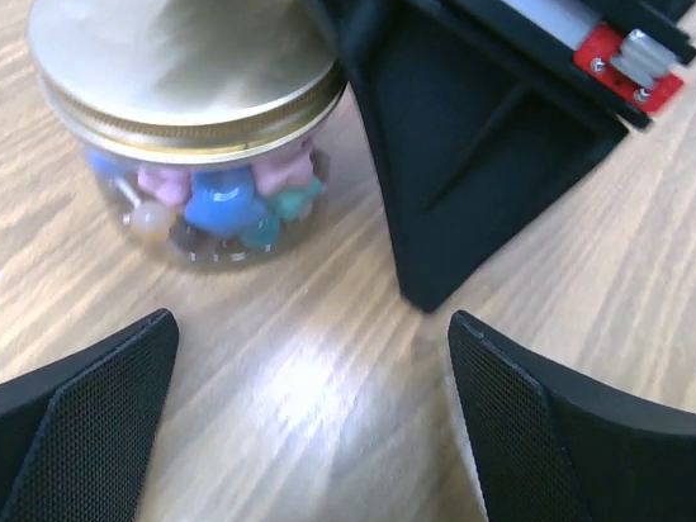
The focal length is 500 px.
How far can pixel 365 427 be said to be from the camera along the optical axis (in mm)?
145

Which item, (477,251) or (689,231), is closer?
(477,251)

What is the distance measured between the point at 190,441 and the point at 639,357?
14.6 centimetres

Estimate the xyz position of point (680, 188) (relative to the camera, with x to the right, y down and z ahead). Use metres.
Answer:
(0.140, -0.031, 0.212)

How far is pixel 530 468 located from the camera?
92 millimetres

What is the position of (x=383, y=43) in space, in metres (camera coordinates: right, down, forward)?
(0.008, -0.052, 0.118)

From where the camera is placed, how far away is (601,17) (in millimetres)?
87

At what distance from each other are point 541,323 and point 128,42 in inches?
5.92

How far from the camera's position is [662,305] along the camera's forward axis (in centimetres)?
18.0

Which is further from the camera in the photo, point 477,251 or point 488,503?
point 477,251

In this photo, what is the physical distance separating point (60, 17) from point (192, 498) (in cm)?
12.8

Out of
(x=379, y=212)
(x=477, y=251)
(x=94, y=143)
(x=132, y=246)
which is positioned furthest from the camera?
(x=379, y=212)

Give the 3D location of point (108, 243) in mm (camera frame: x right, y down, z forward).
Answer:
(-81, -6, 164)

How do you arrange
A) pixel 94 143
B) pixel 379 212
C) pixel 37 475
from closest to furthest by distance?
pixel 37 475 → pixel 94 143 → pixel 379 212

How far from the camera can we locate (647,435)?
0.06 m

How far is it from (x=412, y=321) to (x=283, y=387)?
4.7 cm

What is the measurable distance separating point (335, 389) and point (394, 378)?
0.02 meters

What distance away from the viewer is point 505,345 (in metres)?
0.11

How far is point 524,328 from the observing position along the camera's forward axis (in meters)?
0.17

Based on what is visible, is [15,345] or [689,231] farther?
[689,231]

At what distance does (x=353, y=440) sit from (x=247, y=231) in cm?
7.1

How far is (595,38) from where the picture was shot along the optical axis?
89mm

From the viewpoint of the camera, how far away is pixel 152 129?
109mm
